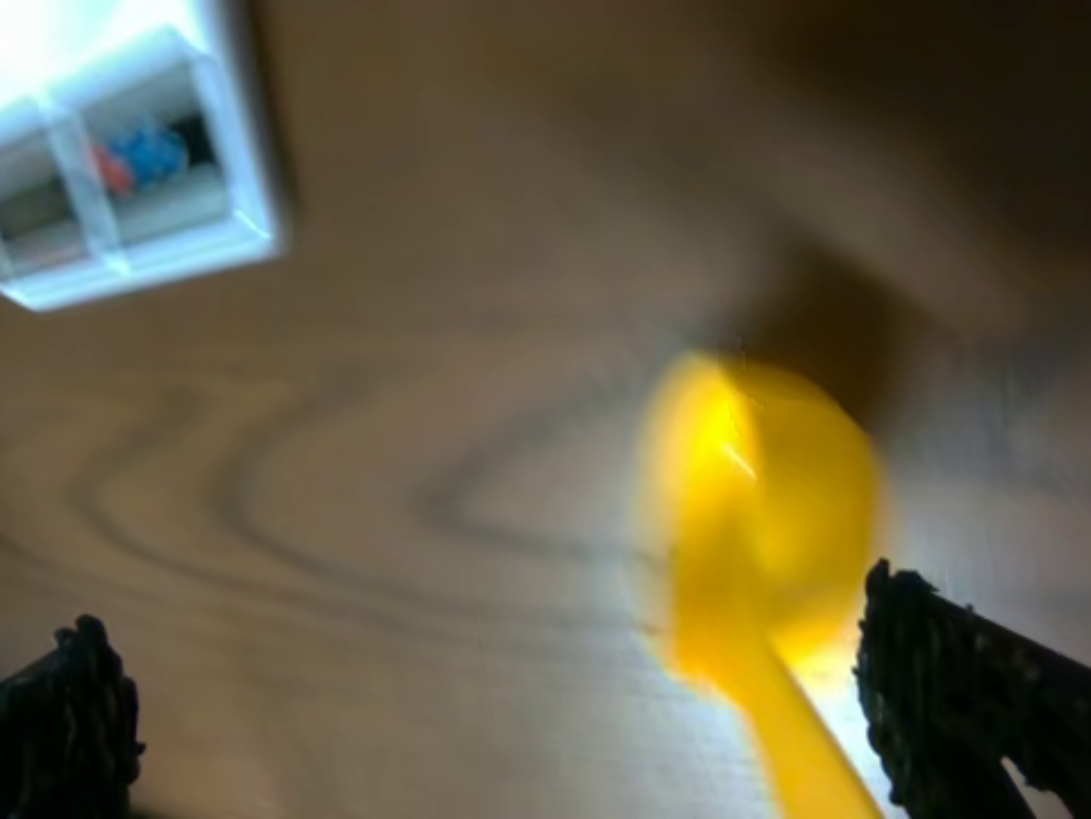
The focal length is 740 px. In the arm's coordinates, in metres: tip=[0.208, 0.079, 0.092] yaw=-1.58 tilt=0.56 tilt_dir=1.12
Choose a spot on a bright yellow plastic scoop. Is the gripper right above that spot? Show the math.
Bright yellow plastic scoop: pixel (760, 467)
Where the gripper would land: (680, 471)
Error right in the picture: about 0.020 m
Error up in the picture: about 0.006 m
Picture right, in the arm's axes = (cos(yaw), sin(yaw)) = (cos(-1.58), sin(-1.58)) = (-0.009, -1.000)
Picture up, in the arm's axes = (-sin(yaw), cos(yaw)) = (1.000, -0.009)
Move = error right * picture right + error up * picture up = 0.020 * (-0.009, -1.000) + 0.006 * (1.000, -0.009) = (0.006, -0.020) m
Goal = tip + move = (0.208, 0.079) + (0.006, -0.020) = (0.214, 0.059) m
Distance to move = sqrt(0.006^2 + (-0.020)^2) = 0.021 m
Lined up (within 0.02 m)? 0.021 >= 0.02, so no
